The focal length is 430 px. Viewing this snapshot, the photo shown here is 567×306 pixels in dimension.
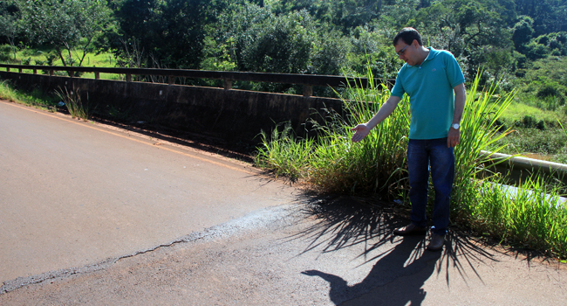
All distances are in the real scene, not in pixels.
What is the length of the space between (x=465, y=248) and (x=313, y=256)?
138 cm

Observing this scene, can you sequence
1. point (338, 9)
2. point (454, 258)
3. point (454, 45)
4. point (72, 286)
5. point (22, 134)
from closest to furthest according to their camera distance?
point (72, 286) → point (454, 258) → point (22, 134) → point (454, 45) → point (338, 9)

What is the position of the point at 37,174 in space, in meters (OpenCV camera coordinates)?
(-3.32, 0.29, 5.75)

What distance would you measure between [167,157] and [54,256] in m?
3.67

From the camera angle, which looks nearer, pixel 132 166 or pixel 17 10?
pixel 132 166

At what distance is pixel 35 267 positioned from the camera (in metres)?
3.25

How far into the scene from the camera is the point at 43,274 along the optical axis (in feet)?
10.4

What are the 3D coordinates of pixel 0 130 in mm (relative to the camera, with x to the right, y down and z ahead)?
(-5746, -452, 8633)

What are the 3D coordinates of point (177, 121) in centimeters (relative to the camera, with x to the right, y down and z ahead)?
(-237, -69, 951)

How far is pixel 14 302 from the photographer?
2787mm

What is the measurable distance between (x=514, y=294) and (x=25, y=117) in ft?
37.2

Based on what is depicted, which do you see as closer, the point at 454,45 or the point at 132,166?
the point at 132,166

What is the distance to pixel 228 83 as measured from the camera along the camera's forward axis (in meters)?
8.55

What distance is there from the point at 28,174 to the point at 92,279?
3.39 meters

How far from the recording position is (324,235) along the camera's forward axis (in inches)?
159

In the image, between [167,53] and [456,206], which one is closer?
[456,206]

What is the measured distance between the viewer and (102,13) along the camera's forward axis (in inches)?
1304

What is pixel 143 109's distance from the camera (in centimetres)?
1055

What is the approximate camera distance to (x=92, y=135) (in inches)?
344

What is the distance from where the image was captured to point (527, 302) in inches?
114

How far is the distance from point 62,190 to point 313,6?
241 feet

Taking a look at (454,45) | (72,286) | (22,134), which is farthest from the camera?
(454,45)

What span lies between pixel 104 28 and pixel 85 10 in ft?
5.82
